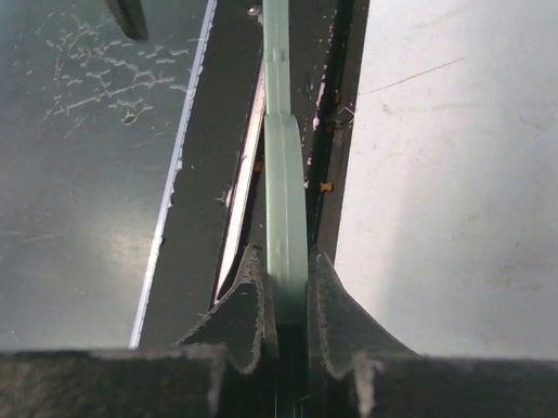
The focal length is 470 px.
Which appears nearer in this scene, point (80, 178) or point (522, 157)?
point (522, 157)

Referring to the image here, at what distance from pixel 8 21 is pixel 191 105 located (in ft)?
1.103

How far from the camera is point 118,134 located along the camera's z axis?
0.436 metres

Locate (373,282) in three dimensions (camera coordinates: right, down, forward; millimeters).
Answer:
(62, 47, 302)

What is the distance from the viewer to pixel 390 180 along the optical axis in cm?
31.4

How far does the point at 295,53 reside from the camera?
0.373 meters

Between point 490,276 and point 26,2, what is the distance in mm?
596

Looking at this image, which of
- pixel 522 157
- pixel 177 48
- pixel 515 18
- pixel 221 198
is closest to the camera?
pixel 522 157

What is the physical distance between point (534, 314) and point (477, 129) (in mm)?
119

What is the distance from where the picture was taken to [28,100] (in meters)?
0.513

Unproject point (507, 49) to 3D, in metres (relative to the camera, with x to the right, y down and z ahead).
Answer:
(0.151, -0.106, 0.300)

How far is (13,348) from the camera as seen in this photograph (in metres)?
0.426

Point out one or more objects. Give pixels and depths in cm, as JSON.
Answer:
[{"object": "green brush", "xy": [284, 184], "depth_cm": 11.6}]

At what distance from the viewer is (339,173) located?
13.23 inches

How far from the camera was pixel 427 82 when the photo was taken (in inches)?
12.58

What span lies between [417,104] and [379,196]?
0.229ft

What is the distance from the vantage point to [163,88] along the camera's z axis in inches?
16.77

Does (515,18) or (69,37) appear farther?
(69,37)
